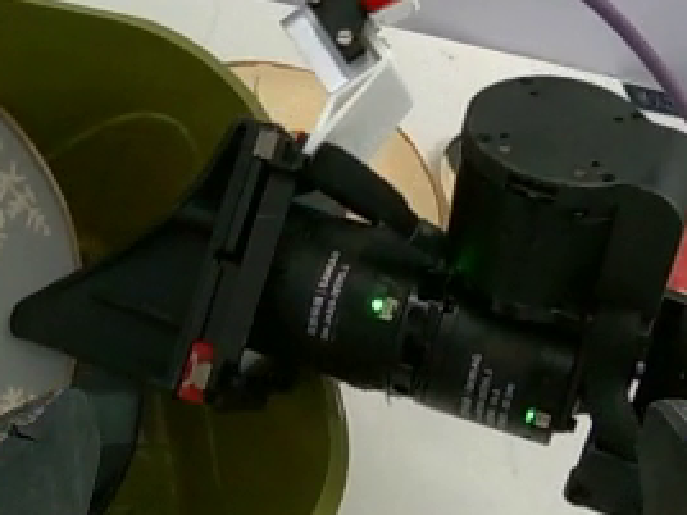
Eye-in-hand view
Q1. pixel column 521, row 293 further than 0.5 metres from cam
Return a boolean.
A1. False

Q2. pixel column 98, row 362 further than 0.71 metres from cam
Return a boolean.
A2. False

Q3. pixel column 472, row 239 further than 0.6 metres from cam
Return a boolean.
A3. False

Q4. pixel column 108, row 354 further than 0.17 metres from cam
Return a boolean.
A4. True

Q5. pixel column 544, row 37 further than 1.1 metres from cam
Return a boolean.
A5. False

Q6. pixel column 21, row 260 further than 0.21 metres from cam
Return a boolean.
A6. True

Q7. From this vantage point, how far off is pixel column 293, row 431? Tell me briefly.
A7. 0.410 metres from the camera.

